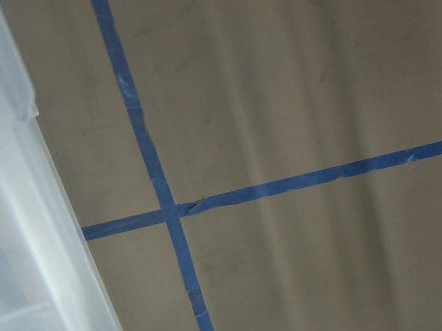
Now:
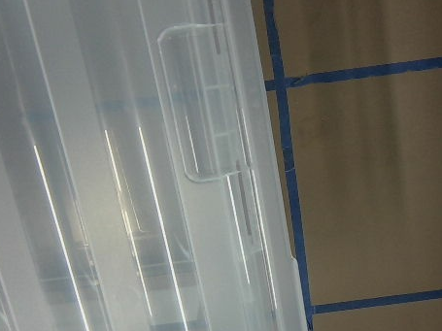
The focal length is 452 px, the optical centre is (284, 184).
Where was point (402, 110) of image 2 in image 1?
[337, 225]
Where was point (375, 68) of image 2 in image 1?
[295, 179]
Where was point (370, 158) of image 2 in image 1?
[303, 287]
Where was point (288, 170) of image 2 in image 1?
[198, 314]
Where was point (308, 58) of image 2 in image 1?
[203, 178]
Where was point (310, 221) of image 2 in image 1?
out of view
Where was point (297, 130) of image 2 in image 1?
[203, 266]
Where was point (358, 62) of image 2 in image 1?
[272, 175]
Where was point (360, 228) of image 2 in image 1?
out of view
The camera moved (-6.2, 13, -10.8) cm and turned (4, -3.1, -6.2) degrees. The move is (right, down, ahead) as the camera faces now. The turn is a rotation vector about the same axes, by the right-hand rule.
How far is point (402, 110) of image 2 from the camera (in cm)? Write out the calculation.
In image 1: (337, 225)
Lens distortion: small
Corrected for the turn = (337, 225) rotated by (-4, 3.1, 6.2) degrees = (356, 264)
Disparity in y = 264 - 110 = 154 px
Pixels from centre = 264 - 184 = 80 px
Depth = (focal length * move down - pixels from centre * move ahead) / disparity = (452 * 13 - 80 * (-10.8)) / 154 = (5876 - (-864)) / 154 = 6740 / 154 = 43.8 cm
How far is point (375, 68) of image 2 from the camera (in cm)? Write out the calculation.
In image 1: (295, 179)
Lens distortion: small
Corrected for the turn = (295, 179) rotated by (-4, 3.1, 6.2) degrees = (318, 213)
Disparity in y = 213 - 68 = 145 px
Pixels from centre = 213 - 184 = 29 px
Depth = (focal length * move down - pixels from centre * move ahead) / disparity = (452 * 13 - 29 * (-10.8)) / 145 = (5876 - (-313.2)) / 145 = 6189.2 / 145 = 42.7 cm
